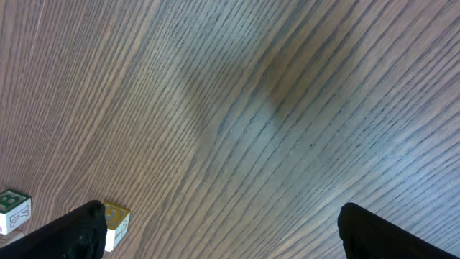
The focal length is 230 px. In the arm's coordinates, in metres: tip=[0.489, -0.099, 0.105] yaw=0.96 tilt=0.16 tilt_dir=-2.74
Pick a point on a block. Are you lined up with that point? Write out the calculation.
Block: pixel (15, 201)
Going straight down, the gripper lands at: (245, 126)
Gap right in the image ~ -0.253 m
Gap up in the image ~ -0.100 m
Image right, in the arm's axes = (cos(yaw), sin(yaw)) = (cos(0.96), sin(0.96)) = (0.574, 0.819)
Image up, in the arm's axes = (-sin(yaw), cos(yaw)) = (-0.819, 0.574)
Move = gap right * image right + gap up * image up = -0.253 * (0.574, 0.819) + (-0.100) * (-0.819, 0.574) = (-0.063, -0.265) m
Goal = tip + move = (0.489, -0.099) + (-0.063, -0.265) = (0.426, -0.364) m
Distance to move = sqrt((-0.063)**2 + (-0.265)**2) = 0.272 m
Lined up (within 0.02 m)? 0.272 >= 0.02, so no
